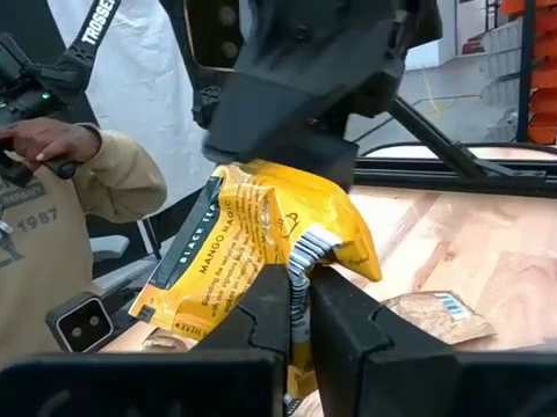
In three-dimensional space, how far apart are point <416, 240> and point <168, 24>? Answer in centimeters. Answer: 214.3
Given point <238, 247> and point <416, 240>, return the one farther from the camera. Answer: point <416, 240>
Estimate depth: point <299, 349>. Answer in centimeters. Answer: 9.3
